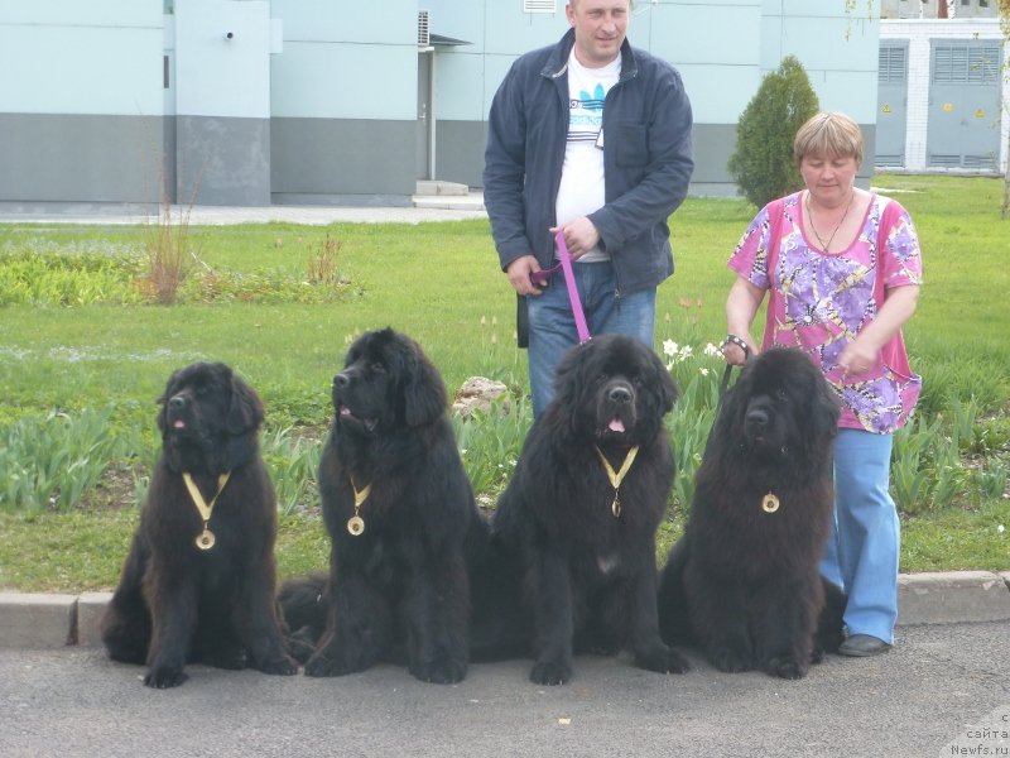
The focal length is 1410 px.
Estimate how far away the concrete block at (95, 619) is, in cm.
610.9
